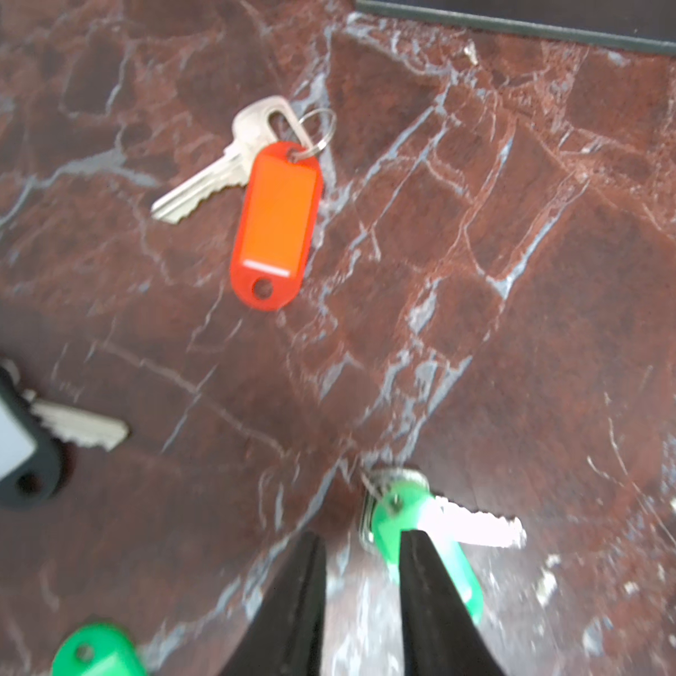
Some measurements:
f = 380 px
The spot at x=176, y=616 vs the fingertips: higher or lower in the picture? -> Lower.
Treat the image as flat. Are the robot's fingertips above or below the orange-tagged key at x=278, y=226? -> Below.
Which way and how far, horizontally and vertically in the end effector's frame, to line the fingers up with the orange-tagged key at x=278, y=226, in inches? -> 1.0 in to the left / 2.5 in up.
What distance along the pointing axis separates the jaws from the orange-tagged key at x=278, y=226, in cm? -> Approximately 5.6 cm.
